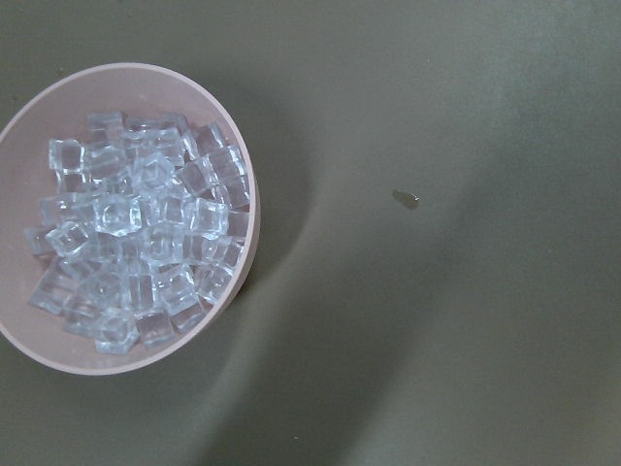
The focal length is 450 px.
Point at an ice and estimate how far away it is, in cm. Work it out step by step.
Pixel: (40, 247)
Endpoints: (38, 226), (39, 254)
Size in pixels = √((39 − 38)² + (254 − 226)²) = 28 px
True size ≈ 2.1 cm
Depth = focal length × true size / size in pixels = 450 × 2.1 / 28 = 33.8 cm
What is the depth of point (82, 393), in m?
0.37
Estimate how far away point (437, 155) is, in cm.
34.7
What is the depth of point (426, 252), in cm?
33.7
